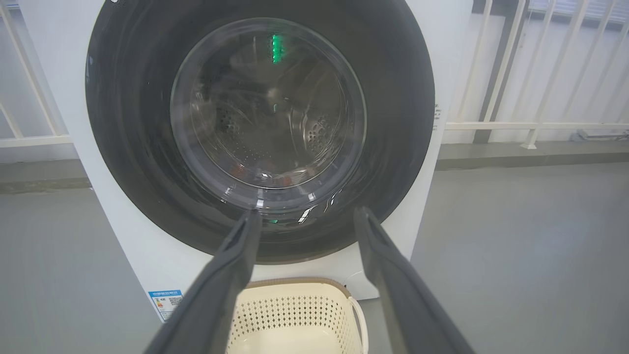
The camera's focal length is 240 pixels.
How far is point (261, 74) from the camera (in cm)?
35.2
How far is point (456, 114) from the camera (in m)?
1.23
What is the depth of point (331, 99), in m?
0.37
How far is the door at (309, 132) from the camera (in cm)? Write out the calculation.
True size ≈ 46.6 cm
Endpoints: (94, 132), (431, 132)
Size in pixels = 431 - 94 = 337 px
Depth = focal length × true size / size in pixels = 240 × 46.6 / 337 = 33.2 cm
